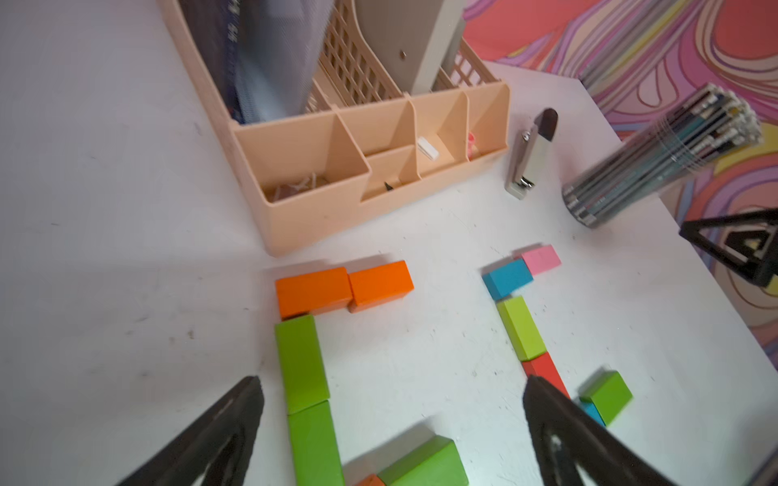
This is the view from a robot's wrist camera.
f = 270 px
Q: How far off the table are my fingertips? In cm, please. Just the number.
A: 15.0
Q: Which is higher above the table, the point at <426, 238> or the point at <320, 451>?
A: point at <320, 451>
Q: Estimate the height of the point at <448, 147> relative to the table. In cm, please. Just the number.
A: 3.4
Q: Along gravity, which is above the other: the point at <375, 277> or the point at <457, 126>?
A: point at <457, 126>
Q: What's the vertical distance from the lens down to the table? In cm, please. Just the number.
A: 25.2
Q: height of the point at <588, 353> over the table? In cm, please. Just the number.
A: 0.0
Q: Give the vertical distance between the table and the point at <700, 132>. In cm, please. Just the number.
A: 15.7
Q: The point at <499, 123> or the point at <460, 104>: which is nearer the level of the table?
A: point at <499, 123>
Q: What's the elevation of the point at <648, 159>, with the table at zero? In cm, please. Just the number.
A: 10.8
